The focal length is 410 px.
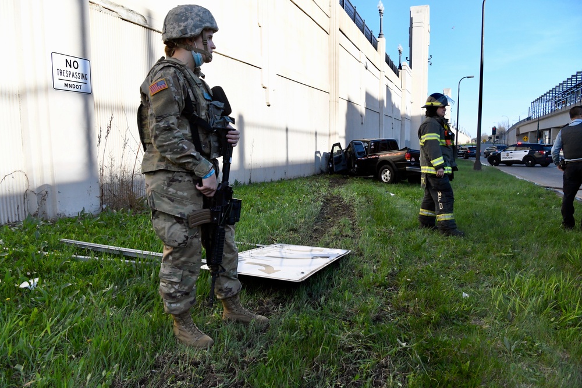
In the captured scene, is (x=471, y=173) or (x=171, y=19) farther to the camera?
(x=471, y=173)

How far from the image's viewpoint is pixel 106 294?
2943 millimetres

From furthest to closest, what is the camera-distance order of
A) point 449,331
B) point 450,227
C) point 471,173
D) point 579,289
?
point 471,173
point 450,227
point 579,289
point 449,331

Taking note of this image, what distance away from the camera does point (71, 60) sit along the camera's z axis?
564cm

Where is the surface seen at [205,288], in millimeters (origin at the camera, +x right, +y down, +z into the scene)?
(-682, 753, 3227)

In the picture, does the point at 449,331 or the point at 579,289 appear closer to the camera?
the point at 449,331

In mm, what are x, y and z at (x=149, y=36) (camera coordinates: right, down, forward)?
(-2604, -2898, 7465)

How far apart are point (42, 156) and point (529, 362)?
19.1ft

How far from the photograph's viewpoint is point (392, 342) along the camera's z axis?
2.58 m

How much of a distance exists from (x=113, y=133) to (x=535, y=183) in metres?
13.0

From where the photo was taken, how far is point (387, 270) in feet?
12.6

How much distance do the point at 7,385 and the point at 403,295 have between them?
261cm

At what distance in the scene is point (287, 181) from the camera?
12664 millimetres

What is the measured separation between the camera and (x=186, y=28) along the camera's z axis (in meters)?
2.36

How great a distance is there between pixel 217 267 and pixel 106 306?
0.82m

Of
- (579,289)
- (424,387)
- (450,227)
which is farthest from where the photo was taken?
(450,227)

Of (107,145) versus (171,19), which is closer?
(171,19)

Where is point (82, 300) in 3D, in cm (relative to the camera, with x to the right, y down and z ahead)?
(-145, 74, 282)

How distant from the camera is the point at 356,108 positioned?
22.3 metres

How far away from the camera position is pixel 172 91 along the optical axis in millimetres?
2205

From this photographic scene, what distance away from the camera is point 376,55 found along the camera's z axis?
2834 cm

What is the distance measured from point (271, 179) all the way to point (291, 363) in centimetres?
1055

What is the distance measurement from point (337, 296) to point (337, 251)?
37.2 inches
